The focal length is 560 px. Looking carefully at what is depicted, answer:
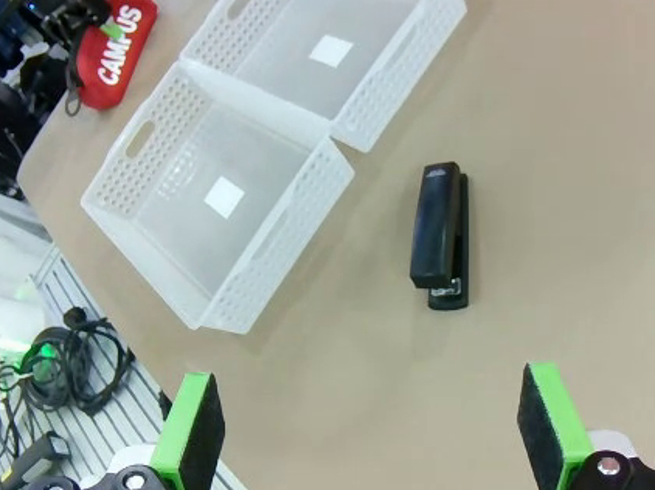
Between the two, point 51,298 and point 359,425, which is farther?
point 51,298

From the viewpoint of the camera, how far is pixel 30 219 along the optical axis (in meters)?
2.214

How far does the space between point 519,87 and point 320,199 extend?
0.212 m

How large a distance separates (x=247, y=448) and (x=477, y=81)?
1.338 feet

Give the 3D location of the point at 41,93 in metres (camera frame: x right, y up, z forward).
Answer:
(-1.621, 0.828, 2.815)

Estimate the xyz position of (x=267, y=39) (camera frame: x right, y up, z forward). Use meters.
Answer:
(-0.079, 0.264, 0.693)

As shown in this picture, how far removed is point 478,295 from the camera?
17.25 inches

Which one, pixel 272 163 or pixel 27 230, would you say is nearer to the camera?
pixel 272 163

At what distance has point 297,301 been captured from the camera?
526 millimetres

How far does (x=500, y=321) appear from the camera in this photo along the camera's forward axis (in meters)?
0.421

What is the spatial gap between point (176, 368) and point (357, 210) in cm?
25.3

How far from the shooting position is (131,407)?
2.559ft

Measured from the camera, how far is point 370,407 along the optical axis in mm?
451

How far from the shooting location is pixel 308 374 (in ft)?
1.615

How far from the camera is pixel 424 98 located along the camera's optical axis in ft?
1.757

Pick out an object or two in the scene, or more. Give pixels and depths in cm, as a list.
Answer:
- white sticker (224, 196): 62.5 cm

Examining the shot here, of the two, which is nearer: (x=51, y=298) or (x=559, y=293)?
(x=559, y=293)

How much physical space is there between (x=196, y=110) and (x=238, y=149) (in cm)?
10.1
